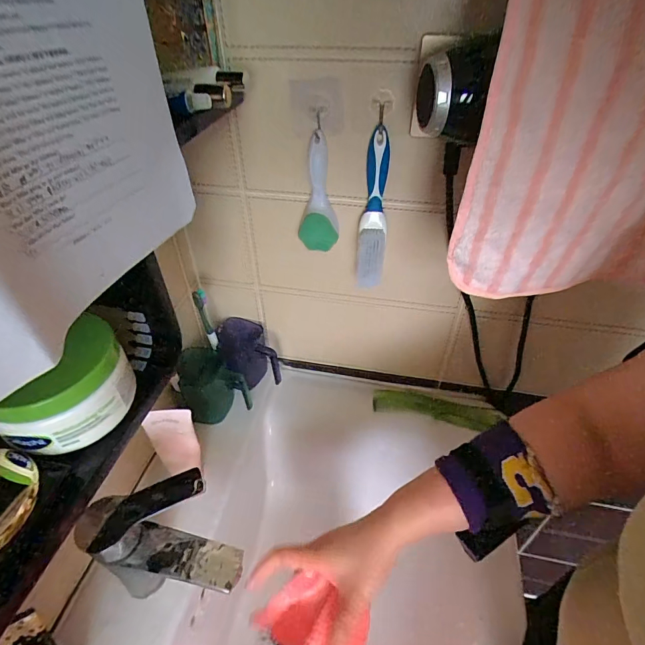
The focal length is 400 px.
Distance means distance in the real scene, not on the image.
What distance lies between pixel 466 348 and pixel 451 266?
30.0 centimetres

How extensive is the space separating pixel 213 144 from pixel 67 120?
13.37 inches

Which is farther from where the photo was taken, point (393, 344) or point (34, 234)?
point (393, 344)

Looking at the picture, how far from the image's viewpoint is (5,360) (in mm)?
153

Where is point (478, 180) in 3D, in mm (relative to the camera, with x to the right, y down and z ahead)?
(112, -102, 286)

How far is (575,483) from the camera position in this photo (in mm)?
346

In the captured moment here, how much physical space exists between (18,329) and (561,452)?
0.400 m

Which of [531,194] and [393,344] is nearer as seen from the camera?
[531,194]

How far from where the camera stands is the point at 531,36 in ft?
0.753

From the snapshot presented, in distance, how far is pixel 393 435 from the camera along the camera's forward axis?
0.628m

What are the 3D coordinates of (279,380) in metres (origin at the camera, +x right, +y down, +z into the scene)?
(-0.071, 0.097, 0.661)

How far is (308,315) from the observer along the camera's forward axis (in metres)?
0.636

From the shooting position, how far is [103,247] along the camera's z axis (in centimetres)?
20.5

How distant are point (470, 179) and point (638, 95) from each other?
99 mm

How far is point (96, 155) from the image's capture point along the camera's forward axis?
19.3 cm

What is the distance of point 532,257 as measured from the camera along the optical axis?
1.018 feet

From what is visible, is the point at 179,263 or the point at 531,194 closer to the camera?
the point at 531,194

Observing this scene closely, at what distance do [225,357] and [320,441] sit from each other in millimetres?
201

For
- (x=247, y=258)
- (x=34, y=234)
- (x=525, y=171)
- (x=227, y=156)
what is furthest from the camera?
(x=247, y=258)

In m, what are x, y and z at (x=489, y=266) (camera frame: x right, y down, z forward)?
(0.135, -0.045, 0.323)

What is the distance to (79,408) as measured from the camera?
26.7cm

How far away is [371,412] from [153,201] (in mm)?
497

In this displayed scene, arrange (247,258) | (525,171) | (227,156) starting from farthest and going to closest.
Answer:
(247,258) > (227,156) > (525,171)
